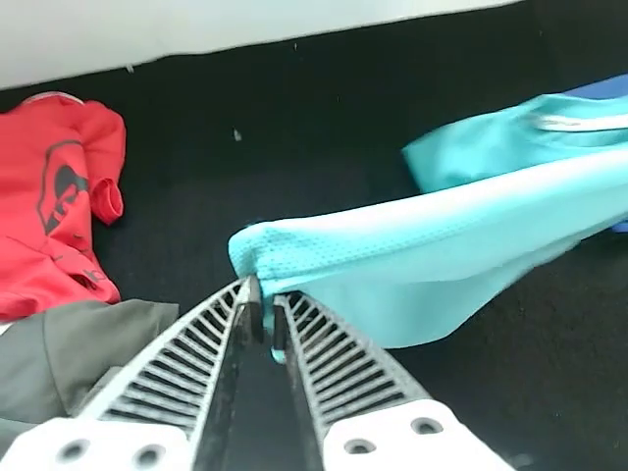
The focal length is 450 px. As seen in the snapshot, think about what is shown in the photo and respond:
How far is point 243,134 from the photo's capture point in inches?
21.05

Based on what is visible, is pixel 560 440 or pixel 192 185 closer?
pixel 560 440

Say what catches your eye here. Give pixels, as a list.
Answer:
- grey shirt (60, 353)

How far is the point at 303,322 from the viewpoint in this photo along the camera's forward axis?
0.115 meters

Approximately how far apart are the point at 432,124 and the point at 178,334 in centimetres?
46.6

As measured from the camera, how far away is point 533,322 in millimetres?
385

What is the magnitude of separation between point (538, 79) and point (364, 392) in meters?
0.547

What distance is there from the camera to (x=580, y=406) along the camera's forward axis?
0.347 meters

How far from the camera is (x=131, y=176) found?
51.9 centimetres

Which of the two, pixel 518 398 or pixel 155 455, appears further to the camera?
pixel 518 398

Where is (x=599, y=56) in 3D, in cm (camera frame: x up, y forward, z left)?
(19.9, 51.2, -34.1)

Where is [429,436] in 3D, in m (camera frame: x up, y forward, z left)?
(-0.034, 0.073, -0.021)

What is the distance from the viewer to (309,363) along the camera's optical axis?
0.098m

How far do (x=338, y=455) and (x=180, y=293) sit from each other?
1.264 ft

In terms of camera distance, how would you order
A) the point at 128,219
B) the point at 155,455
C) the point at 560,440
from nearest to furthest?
the point at 155,455 → the point at 560,440 → the point at 128,219

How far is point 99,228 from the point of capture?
1.593 feet

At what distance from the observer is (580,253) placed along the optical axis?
413 mm

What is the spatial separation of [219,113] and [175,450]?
1.729ft
